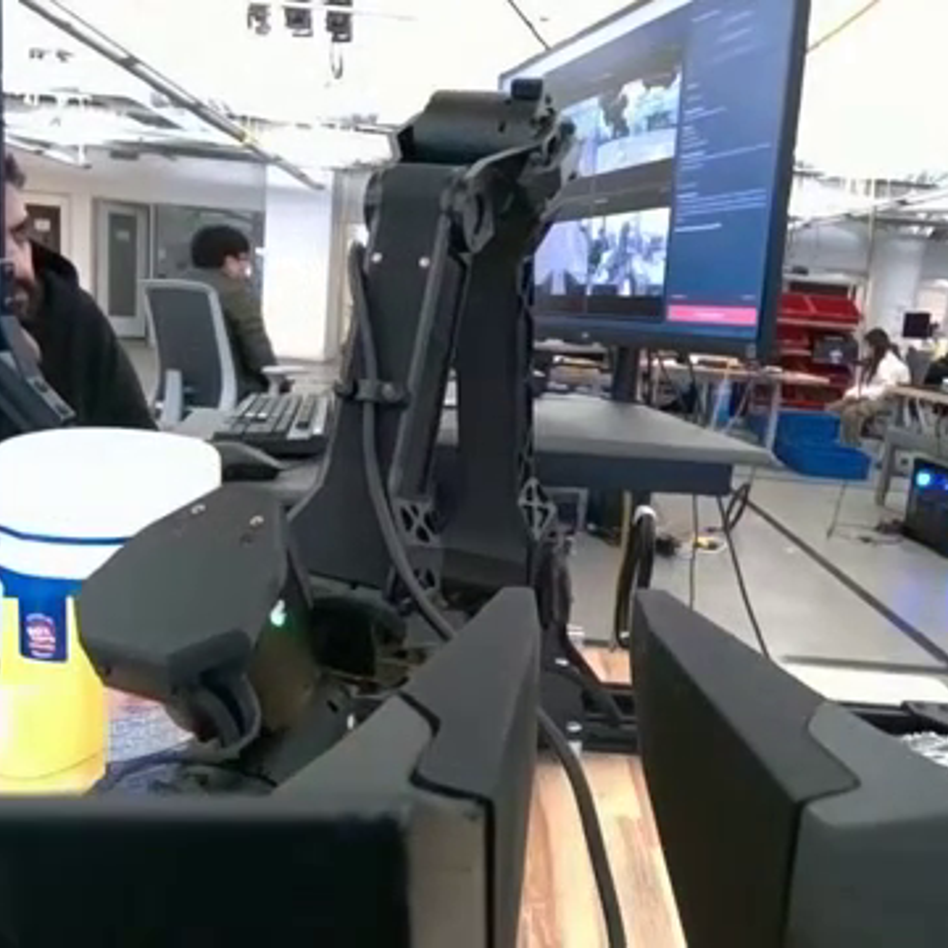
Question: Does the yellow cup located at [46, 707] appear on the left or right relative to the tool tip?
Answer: Left.

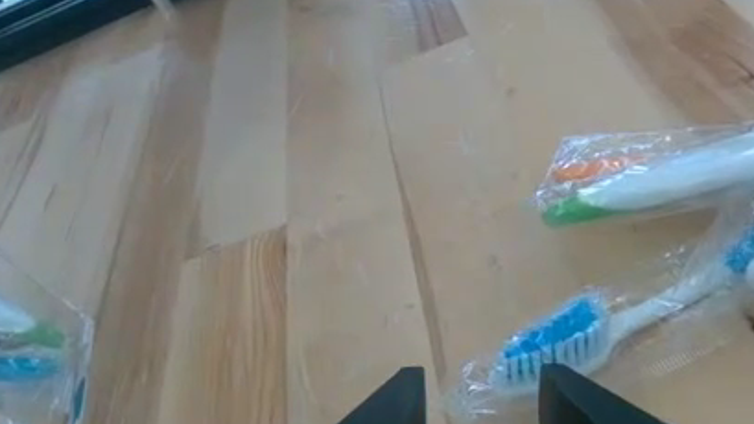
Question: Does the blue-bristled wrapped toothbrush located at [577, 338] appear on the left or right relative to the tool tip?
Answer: Right.

